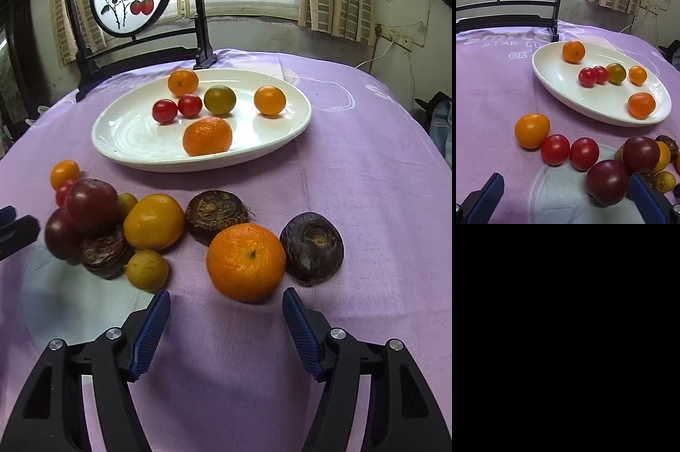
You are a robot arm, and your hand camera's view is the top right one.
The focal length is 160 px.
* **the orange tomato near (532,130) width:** 36 mm
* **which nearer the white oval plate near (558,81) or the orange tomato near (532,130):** the orange tomato
